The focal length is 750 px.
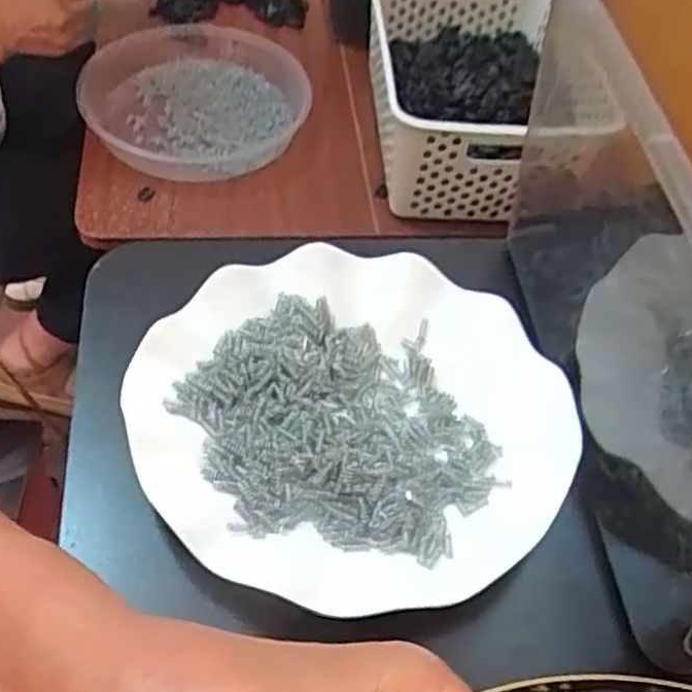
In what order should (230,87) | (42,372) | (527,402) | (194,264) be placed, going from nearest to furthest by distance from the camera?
(527,402) < (194,264) < (230,87) < (42,372)

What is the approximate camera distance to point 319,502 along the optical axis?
1.001 ft

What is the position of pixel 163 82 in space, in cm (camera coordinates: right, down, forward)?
(-20.5, -28.6, 88.1)

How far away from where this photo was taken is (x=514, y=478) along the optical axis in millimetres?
316

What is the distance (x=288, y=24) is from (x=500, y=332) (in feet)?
2.51

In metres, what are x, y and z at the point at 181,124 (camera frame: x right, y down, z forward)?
(-0.178, -0.233, 0.847)

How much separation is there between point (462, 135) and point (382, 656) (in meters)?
0.58

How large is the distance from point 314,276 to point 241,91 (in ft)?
1.94

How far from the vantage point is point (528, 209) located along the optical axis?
417 millimetres

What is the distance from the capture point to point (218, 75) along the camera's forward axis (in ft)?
2.99

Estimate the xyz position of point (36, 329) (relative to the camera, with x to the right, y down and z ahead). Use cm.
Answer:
(-44.0, -2.2, 106.3)

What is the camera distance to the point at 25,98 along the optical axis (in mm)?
965

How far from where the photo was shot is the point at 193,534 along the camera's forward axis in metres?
0.27

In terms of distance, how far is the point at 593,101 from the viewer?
2.561ft

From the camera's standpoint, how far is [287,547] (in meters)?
0.29

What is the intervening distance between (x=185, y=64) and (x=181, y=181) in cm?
20.3

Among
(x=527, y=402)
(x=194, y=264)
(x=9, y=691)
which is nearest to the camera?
(x=9, y=691)

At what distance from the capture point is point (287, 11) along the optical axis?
103.5 cm

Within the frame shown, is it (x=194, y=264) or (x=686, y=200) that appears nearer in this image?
(x=686, y=200)

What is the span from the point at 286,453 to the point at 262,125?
1.984 feet

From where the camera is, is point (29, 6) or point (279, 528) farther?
point (29, 6)
